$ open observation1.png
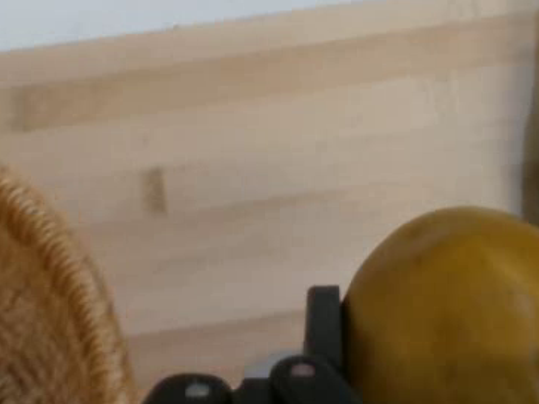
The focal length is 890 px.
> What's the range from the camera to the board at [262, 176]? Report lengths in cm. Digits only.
37.0
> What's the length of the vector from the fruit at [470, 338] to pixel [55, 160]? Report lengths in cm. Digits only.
26.5
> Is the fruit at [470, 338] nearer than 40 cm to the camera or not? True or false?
true
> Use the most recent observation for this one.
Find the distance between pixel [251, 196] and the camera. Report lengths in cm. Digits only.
36.6
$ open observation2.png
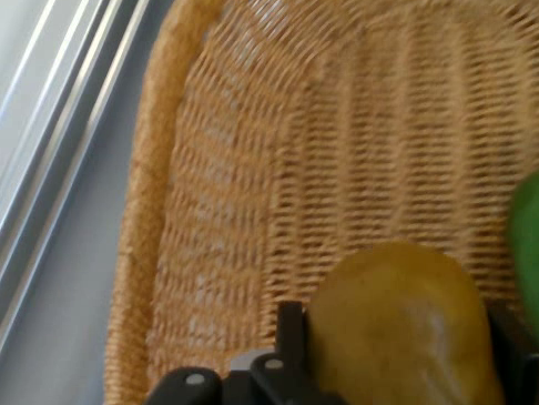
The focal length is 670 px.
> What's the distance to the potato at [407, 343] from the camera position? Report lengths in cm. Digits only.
14.9
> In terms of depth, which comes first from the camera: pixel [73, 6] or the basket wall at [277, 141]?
basket wall at [277, 141]
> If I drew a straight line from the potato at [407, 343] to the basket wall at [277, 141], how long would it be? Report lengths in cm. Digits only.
22.8
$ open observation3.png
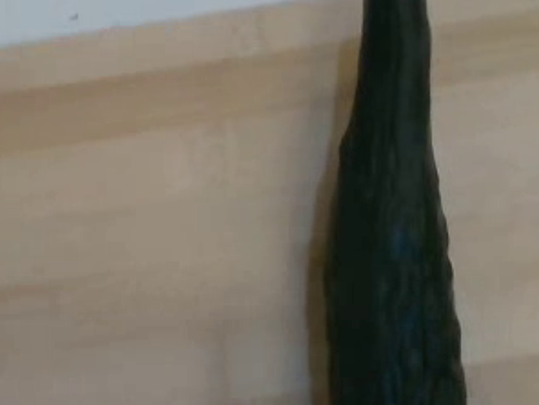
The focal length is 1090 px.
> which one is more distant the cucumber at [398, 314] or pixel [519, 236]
pixel [519, 236]
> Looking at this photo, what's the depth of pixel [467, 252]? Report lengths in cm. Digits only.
34.1
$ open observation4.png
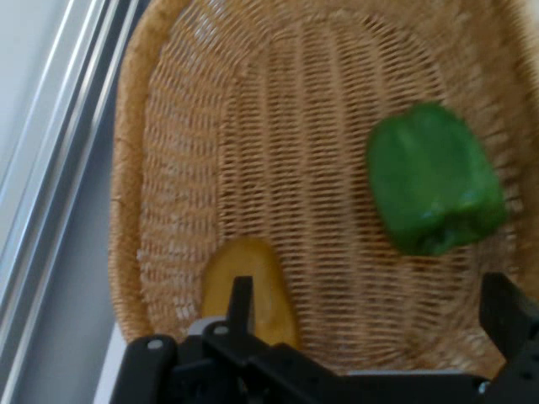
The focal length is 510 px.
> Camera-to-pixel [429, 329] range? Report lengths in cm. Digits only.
31.3
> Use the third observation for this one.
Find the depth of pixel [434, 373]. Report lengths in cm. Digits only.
28.5
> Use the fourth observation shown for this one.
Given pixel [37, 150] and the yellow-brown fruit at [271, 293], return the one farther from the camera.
pixel [37, 150]
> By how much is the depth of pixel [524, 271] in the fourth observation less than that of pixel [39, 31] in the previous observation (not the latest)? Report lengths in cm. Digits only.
12.4
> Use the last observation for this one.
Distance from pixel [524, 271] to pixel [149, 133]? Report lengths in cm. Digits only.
25.9
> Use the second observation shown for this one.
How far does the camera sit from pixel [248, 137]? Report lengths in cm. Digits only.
36.5
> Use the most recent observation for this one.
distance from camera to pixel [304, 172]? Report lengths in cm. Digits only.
37.2
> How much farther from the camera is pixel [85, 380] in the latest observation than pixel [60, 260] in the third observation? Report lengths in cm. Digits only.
14.7
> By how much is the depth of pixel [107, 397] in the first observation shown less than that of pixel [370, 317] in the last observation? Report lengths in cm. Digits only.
7.0
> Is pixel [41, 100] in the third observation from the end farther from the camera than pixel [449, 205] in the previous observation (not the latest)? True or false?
true
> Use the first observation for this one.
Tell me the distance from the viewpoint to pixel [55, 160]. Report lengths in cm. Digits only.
38.2
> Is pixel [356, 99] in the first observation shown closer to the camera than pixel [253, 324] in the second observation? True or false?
false
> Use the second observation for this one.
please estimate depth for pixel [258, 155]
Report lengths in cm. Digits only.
36.3
